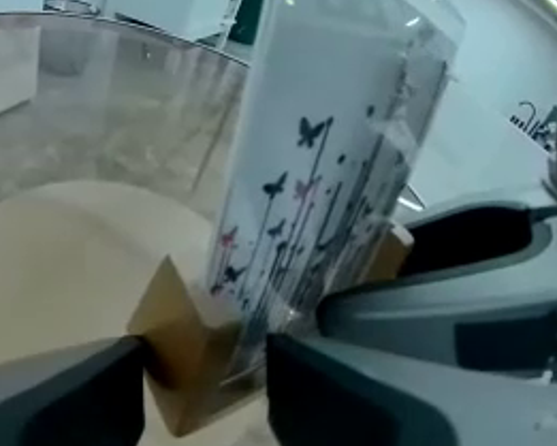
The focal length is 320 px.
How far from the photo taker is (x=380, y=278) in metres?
0.122

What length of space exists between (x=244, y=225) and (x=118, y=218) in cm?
42.0

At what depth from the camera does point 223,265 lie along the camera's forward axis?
0.076 metres

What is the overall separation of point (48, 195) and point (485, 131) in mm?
3038

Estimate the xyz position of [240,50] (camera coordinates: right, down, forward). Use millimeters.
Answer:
(-246, -1302, 2203)

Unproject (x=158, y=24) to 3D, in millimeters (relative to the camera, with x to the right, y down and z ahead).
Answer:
(-514, -910, 1219)

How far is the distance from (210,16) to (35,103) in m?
1.455

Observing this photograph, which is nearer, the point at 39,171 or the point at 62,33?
the point at 62,33

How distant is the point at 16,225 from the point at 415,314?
443 mm

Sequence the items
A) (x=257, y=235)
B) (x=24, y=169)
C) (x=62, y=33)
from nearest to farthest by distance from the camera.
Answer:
(x=257, y=235), (x=62, y=33), (x=24, y=169)

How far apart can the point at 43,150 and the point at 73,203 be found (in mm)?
90

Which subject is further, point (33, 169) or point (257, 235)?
point (33, 169)

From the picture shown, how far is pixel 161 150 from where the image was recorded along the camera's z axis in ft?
1.542

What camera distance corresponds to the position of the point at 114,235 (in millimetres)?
407

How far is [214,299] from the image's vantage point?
79mm

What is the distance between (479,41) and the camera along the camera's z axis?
4.240m

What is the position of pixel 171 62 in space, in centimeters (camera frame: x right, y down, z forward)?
(-14.7, -23.1, 40.6)

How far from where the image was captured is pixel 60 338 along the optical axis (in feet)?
0.953

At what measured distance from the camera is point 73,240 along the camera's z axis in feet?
1.213

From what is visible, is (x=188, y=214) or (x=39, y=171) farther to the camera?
(x=188, y=214)

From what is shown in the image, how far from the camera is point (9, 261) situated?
302mm

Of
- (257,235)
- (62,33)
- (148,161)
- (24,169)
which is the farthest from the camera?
(148,161)

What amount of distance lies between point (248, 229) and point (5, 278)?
14.87 inches
